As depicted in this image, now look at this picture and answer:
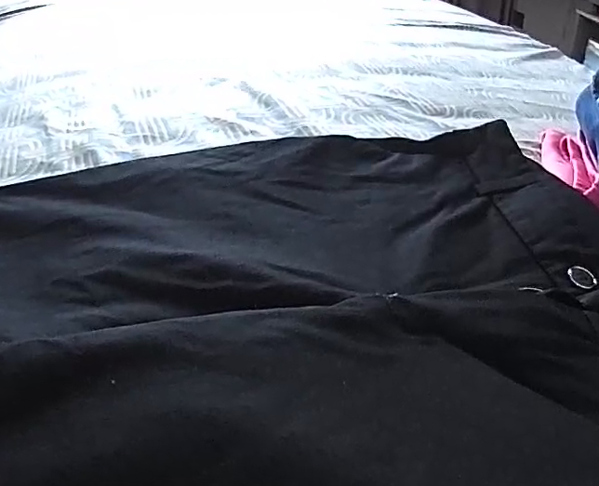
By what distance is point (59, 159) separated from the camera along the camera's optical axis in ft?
1.44

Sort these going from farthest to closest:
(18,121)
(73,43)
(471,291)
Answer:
(73,43), (18,121), (471,291)

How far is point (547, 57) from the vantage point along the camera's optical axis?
844 mm

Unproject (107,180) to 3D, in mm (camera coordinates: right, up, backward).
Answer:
(-134, 48, -393)

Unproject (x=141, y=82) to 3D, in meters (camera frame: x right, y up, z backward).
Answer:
(-0.162, 0.181, -0.593)

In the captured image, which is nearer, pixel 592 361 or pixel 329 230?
pixel 592 361

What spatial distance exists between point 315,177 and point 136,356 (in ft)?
0.69

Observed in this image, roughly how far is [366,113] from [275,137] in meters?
0.10

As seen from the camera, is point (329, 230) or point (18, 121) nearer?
point (329, 230)

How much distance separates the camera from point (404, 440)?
0.702ft

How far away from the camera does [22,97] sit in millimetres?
584

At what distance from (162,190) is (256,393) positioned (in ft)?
0.66

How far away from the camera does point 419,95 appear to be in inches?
23.06

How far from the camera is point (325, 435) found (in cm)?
21.4

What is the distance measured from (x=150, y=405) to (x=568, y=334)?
0.21 m

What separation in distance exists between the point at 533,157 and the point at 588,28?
75.03 inches

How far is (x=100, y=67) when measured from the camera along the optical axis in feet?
2.15

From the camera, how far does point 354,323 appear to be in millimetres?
261

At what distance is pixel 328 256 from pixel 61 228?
17.0cm

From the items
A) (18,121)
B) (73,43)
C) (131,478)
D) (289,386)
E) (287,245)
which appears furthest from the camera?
(73,43)

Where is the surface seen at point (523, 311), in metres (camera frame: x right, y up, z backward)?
(0.115, -0.030, -0.278)

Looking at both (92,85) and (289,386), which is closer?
(289,386)

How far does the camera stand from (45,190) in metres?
0.39
